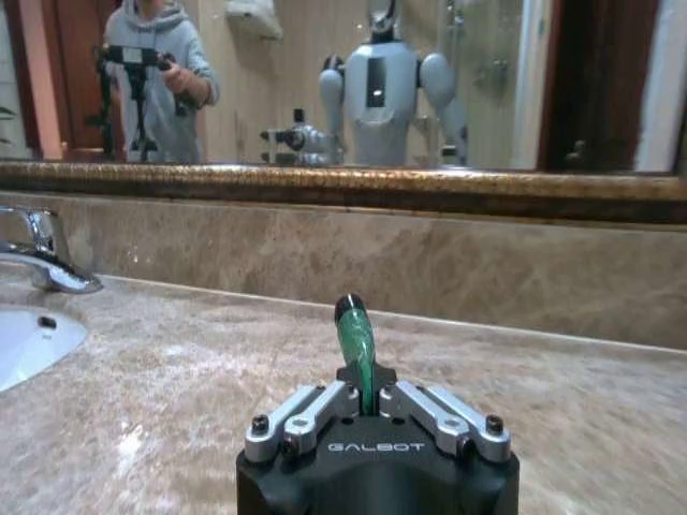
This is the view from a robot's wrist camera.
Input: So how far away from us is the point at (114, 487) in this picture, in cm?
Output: It's 28.4 centimeters away.
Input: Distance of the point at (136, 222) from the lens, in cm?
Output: Close to 68.4 centimeters.
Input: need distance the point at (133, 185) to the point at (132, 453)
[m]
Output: Around 0.478 meters, point to point.
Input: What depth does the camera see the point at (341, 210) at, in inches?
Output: Its depth is about 22.5 inches.
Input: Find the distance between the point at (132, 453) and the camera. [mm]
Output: Around 317 millimeters.
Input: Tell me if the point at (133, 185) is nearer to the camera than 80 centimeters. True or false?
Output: true
